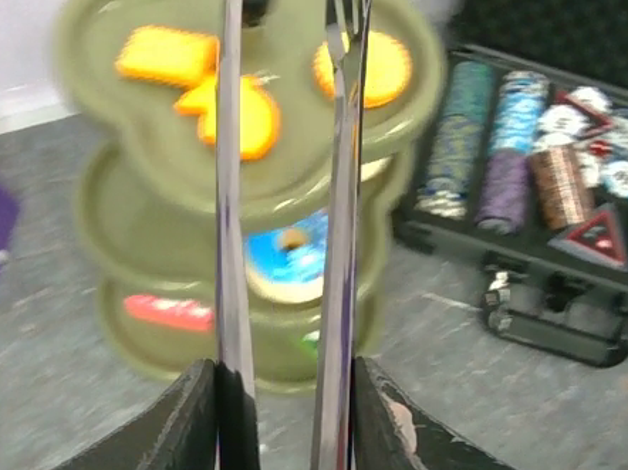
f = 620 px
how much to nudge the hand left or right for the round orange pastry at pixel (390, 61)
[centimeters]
Right: 5.5 cm
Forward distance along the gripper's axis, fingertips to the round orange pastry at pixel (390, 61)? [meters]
Roughly 0.221 m
